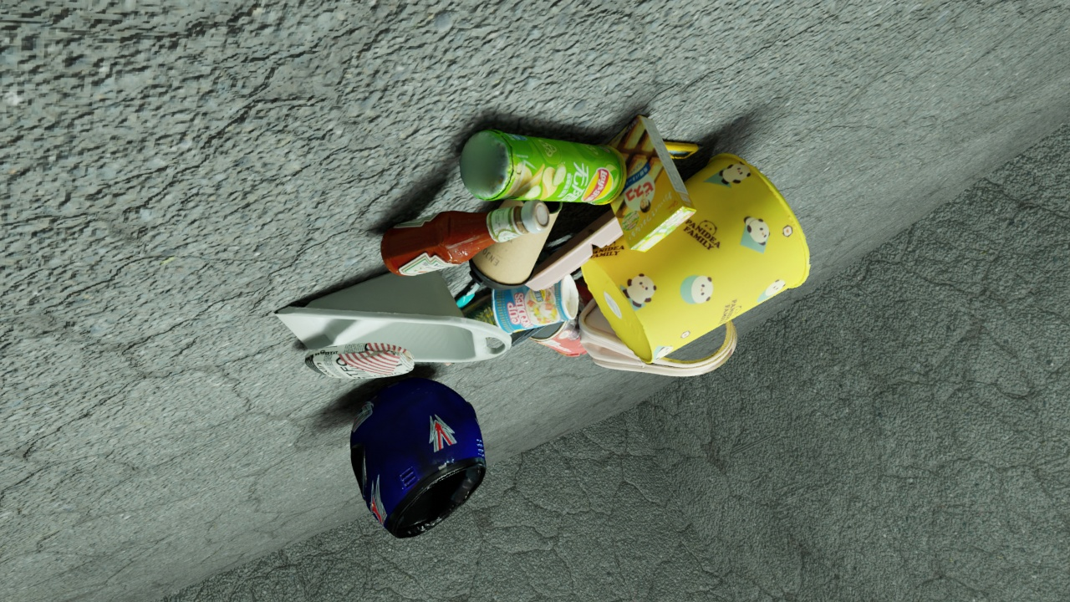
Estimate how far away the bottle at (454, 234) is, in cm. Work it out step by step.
Opposite edges: (382, 258), (548, 209)
Physical size parallel to the image plane ≈ 18.7 cm
Size in the image = sqrt((548 - 382)^2 + (258 - 209)^2) = 173 px
Focal length ≈ 770 px
Depth = focal length * physical size / size in the image = 770 * 18.7 / 173 = 83.2 cm
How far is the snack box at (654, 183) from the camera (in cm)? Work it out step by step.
Opposite edges: (642, 115), (642, 251)
Physical size parallel to the image plane ≈ 16.2 cm
Size in the image = 251 - 115 = 136 px
Depth = focal length * physical size / size in the image = 770 * 16.2 / 136 = 91.7 cm
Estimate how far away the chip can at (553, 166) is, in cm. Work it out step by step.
Opposite edges: (459, 163), (625, 170)
Physical size parallel to the image plane ≈ 18.3 cm
Size in the image = sqrt((625 - 459)^2 + (170 - 163)^2) = 166 px
Depth = focal length * physical size / size in the image = 770 * 18.3 / 166 = 84.9 cm
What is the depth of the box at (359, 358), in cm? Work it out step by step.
Opposite edges: (305, 363), (413, 358)
Physical size parallel to the image plane ≈ 14.8 cm
Size in the image = sqrt((413 - 305)^2 + (363 - 358)^2) = 108 px
Depth = focal length * physical size / size in the image = 770 * 14.8 / 108 = 105.5 cm
